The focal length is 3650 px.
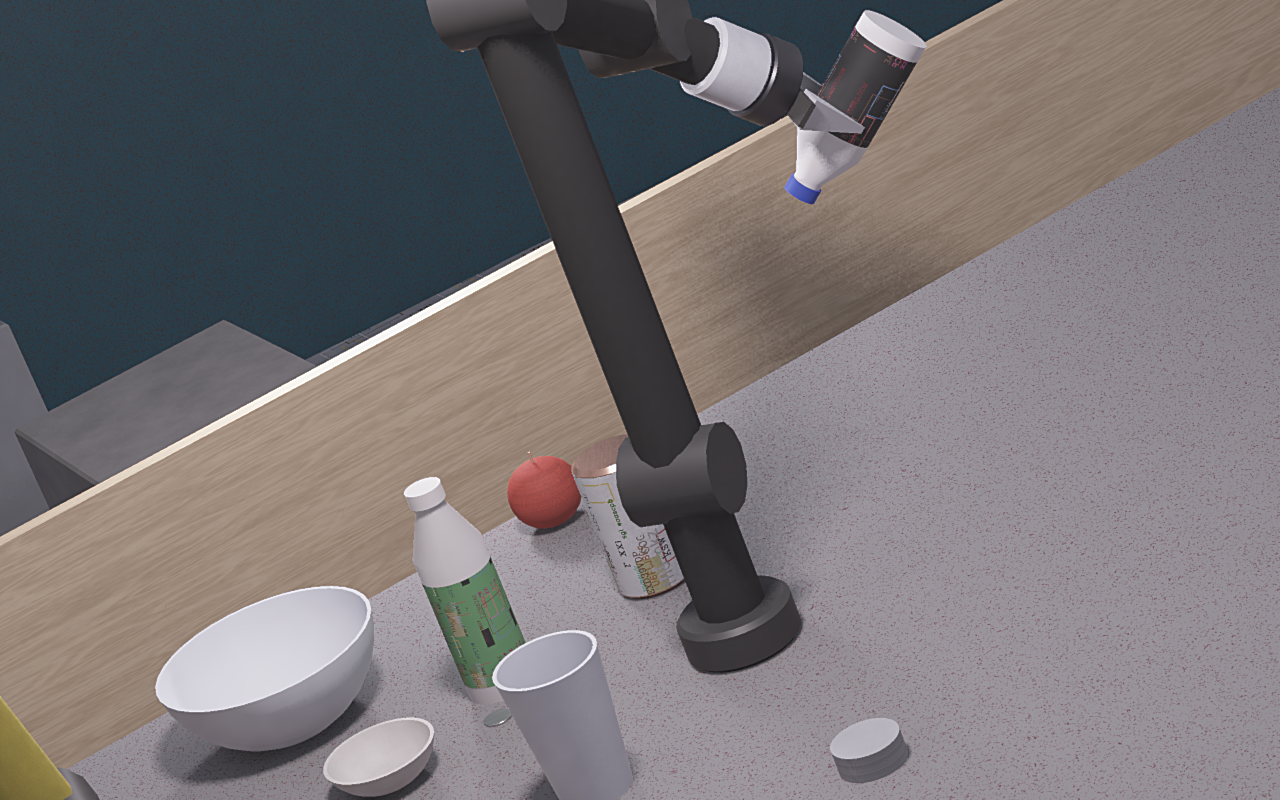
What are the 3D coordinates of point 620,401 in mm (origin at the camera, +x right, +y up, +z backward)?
(-15, -1, -2744)

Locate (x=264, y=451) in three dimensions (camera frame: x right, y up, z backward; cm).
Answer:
(-34.7, -4.8, -337.6)

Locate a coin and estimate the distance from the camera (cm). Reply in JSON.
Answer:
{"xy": [497, 717], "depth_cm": 287.1}

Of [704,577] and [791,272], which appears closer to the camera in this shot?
[704,577]

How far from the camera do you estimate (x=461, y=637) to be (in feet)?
9.441

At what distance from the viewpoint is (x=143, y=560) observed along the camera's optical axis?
10.964 ft

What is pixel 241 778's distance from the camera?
293.5 cm

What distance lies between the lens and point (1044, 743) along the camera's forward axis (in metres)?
2.549

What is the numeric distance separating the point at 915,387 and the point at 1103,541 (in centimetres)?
41.3

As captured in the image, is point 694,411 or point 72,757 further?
point 72,757

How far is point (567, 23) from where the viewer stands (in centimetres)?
274.7

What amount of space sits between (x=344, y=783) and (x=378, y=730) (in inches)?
3.18

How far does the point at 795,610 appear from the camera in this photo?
2825mm

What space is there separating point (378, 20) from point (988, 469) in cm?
328.6

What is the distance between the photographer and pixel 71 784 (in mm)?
2702

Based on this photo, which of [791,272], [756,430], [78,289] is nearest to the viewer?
[756,430]

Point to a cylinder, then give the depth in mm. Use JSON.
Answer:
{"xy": [869, 750], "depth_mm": 2581}

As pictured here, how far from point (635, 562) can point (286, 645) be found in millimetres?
316

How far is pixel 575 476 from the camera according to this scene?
2.945m
